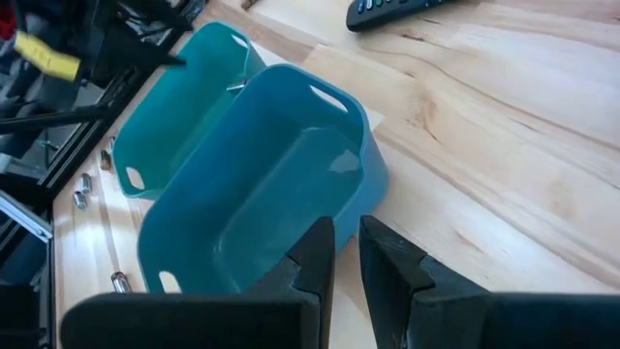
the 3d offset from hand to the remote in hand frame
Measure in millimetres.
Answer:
right 48; up 99; forward 258
